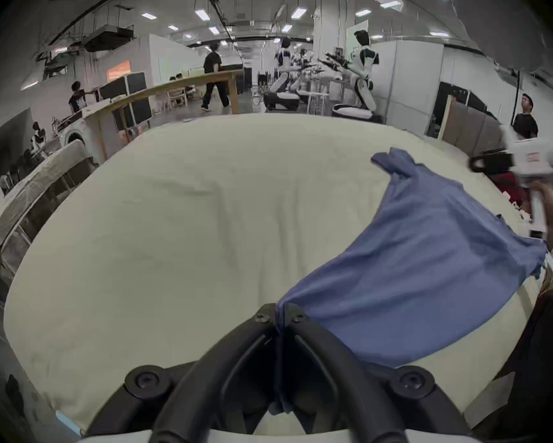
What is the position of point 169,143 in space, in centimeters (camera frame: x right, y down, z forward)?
(-41.3, -30.3, 60.2)

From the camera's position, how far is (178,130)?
74.7cm

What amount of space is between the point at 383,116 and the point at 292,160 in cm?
351.1

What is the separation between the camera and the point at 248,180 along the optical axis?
0.37 metres

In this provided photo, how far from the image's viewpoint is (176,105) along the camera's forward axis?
15.837ft

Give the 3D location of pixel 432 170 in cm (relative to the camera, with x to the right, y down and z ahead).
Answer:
(54.7, -18.5, 48.6)

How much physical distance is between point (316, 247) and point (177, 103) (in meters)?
7.01

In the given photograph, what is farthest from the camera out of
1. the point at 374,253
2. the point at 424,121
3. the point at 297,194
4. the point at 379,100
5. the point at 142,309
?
the point at 379,100

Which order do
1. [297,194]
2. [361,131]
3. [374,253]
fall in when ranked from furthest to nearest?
[361,131] → [297,194] → [374,253]

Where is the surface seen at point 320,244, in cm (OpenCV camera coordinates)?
(6.0, 3.1, 24.3)

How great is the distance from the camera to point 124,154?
59.5 cm

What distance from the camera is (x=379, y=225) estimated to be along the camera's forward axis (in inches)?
10.21

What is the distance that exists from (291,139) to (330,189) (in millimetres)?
313

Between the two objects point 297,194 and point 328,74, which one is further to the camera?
point 328,74

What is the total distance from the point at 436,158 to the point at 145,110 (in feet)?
15.04

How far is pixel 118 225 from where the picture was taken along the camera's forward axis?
0.26 metres

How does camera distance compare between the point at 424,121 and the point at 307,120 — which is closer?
the point at 307,120

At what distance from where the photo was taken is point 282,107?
317.9cm

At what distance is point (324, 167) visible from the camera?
41.7cm

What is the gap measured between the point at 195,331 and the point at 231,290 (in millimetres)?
60

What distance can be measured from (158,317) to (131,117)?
4.12 m

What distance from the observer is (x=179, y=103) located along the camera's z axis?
4.88 metres

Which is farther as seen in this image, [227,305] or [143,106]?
[143,106]
